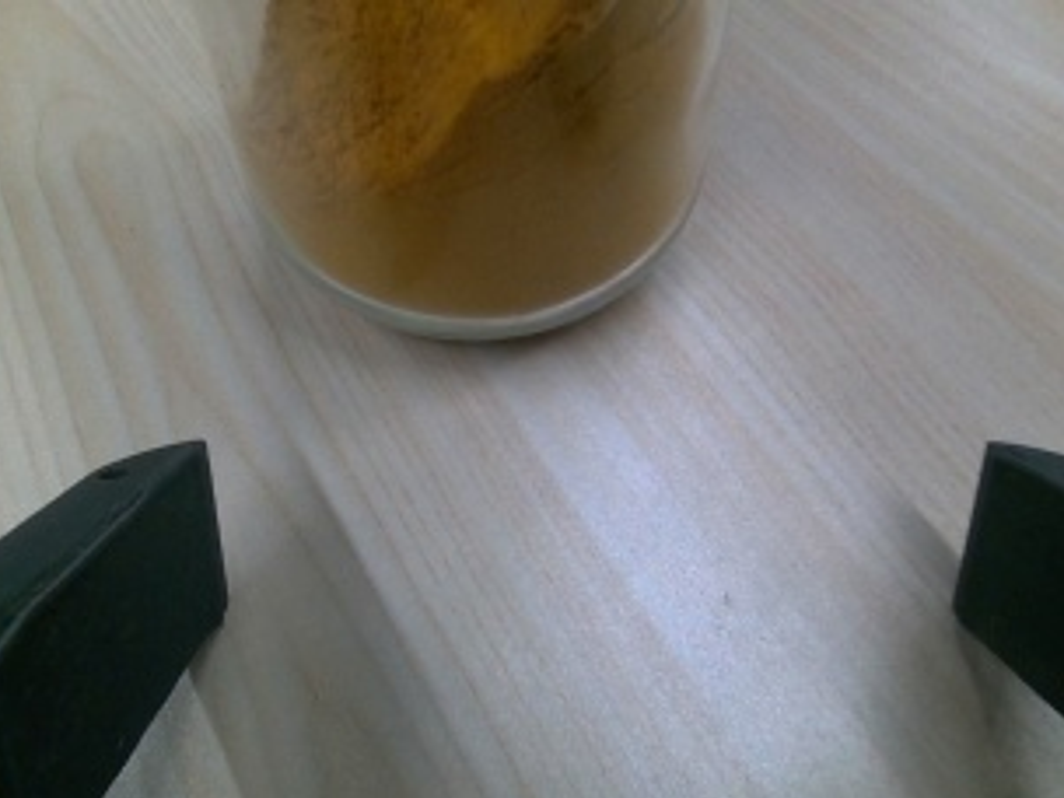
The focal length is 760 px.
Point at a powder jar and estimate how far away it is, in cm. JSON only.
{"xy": [481, 159], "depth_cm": 11.3}
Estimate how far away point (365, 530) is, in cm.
13.5
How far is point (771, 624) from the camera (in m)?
0.13
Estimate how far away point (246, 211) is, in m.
0.17
